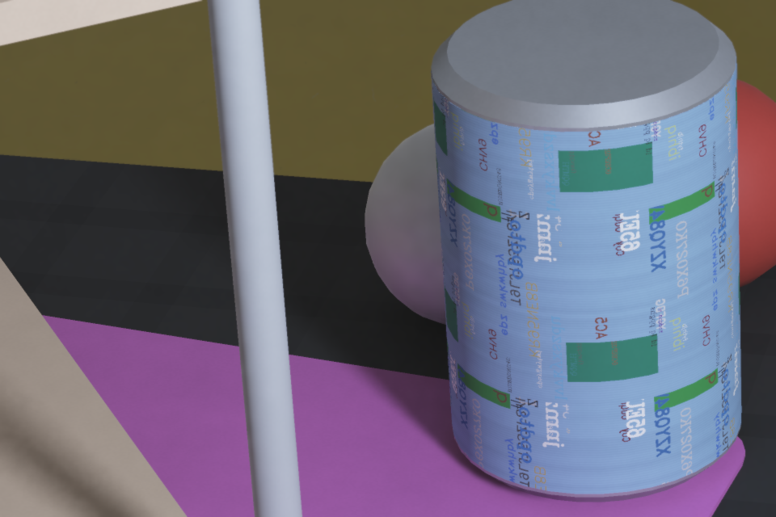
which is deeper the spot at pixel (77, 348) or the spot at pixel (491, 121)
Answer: the spot at pixel (77, 348)
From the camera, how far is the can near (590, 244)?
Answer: 33.3 inches
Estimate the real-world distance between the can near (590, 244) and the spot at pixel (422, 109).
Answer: 67.5 inches
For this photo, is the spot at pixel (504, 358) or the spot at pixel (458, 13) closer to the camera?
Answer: the spot at pixel (504, 358)
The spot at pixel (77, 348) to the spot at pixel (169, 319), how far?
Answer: 1.1 inches
